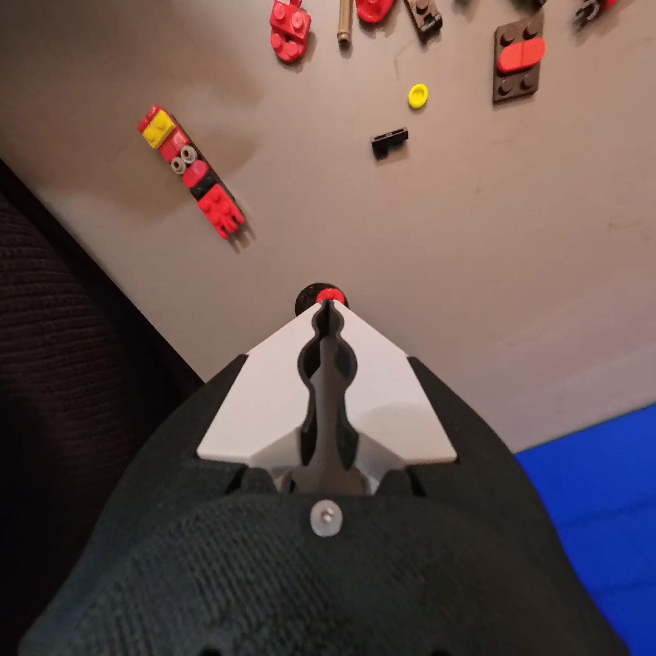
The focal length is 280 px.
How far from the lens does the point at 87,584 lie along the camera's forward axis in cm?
4.5

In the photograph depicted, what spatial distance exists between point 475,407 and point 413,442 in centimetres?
12.6

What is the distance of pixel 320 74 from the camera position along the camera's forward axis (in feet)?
0.412

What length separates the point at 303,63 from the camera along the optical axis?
0.125m

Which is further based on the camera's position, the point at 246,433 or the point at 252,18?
the point at 252,18

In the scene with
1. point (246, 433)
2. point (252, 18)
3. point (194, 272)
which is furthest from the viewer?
point (194, 272)

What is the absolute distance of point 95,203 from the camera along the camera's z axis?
0.165 metres

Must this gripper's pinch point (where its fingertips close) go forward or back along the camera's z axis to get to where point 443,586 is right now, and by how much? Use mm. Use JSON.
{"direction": "back", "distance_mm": 110}

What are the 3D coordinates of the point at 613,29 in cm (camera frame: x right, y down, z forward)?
(10.9, -11.4, 10.5)

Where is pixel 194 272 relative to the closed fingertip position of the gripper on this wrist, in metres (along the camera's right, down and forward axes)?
(-0.083, -0.020, 0.017)

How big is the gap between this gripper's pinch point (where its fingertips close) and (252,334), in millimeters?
58

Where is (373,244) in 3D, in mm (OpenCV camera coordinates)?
(25, -44, 147)

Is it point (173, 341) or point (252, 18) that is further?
point (173, 341)

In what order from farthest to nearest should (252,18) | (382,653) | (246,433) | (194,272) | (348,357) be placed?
(194,272)
(252,18)
(348,357)
(246,433)
(382,653)

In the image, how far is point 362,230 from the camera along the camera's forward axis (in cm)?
14.6

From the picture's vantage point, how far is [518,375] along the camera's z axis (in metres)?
0.158

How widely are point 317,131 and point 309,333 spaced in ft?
0.332

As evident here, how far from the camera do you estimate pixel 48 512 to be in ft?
0.467

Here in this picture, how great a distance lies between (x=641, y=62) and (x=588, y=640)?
0.602ft

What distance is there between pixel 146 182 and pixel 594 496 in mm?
280

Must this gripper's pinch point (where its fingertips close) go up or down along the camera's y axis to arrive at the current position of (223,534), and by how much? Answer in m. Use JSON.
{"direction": "down", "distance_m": 0.050}

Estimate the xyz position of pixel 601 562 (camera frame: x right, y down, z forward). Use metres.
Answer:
(0.108, 0.093, 0.109)

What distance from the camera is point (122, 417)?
16.9cm

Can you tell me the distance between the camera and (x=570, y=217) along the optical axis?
0.421 ft

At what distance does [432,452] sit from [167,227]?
178 mm

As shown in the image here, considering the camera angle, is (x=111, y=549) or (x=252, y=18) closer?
(x=111, y=549)

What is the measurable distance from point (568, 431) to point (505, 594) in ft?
0.561
